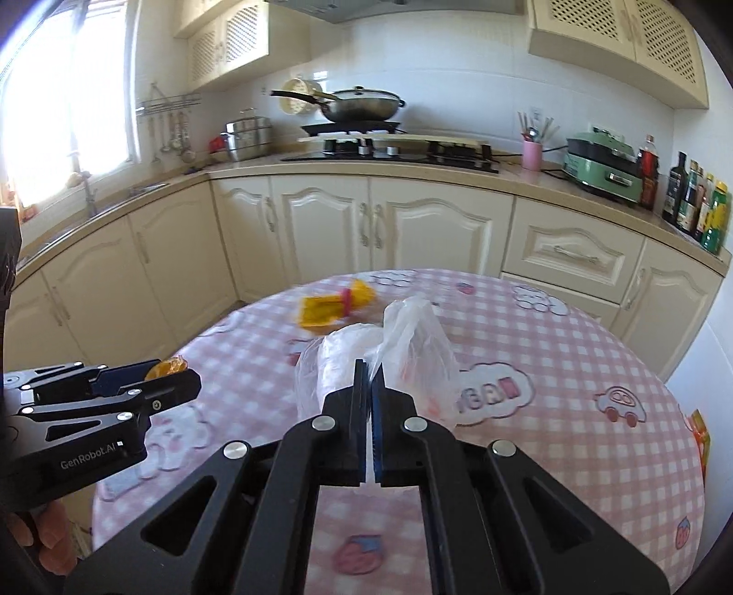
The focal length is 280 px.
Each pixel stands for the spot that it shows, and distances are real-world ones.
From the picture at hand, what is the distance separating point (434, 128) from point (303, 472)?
4.290 feet

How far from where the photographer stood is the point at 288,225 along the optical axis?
994 mm

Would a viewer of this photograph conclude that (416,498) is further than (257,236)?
No

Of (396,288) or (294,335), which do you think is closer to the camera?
(294,335)

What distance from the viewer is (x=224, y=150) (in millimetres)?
1379

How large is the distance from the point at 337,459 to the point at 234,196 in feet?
3.980

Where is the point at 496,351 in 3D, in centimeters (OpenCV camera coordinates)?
(12.5, 5.1, 24.5)

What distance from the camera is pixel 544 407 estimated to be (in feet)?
0.613

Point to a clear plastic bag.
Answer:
[403,348]

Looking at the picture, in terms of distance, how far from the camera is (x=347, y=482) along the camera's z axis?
65mm

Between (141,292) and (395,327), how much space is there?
47.60 inches

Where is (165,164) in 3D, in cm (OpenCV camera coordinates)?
(-119.5, -80.4, 123.3)

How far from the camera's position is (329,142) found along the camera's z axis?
1.032 meters

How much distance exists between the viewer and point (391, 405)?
87 mm

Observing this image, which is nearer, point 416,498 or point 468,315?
point 416,498

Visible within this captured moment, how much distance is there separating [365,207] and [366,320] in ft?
1.980

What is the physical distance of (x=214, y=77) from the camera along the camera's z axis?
102.5 centimetres

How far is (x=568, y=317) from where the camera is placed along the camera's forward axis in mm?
275
